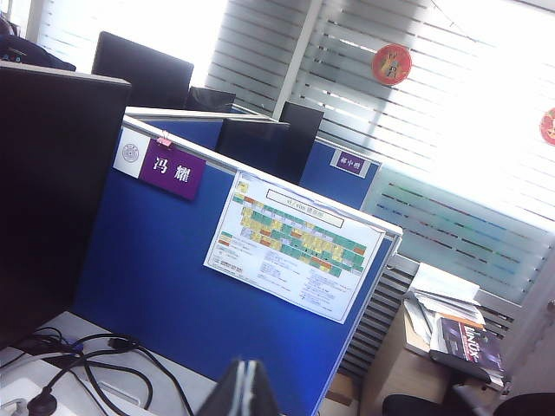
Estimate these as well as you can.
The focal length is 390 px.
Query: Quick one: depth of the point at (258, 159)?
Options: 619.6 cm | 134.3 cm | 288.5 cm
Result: 134.3 cm
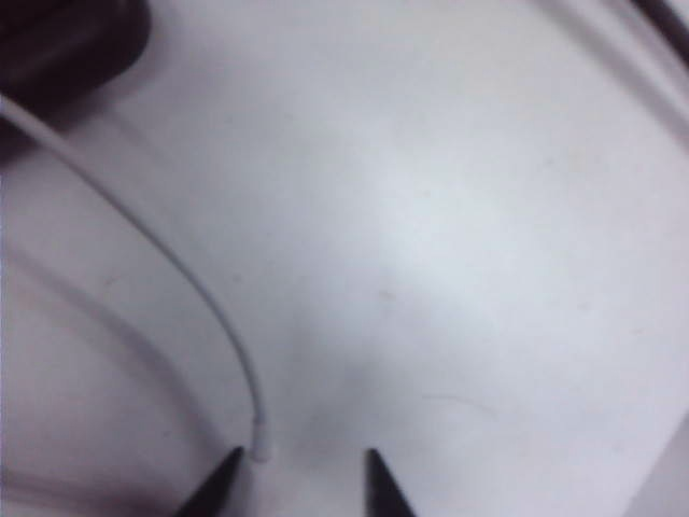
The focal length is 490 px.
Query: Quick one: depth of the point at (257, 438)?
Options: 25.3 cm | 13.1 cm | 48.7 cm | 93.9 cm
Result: 13.1 cm
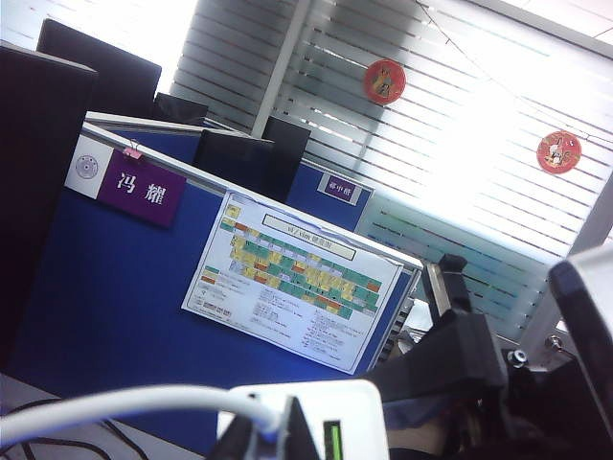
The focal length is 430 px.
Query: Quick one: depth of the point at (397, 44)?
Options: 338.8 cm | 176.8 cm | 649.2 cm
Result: 176.8 cm
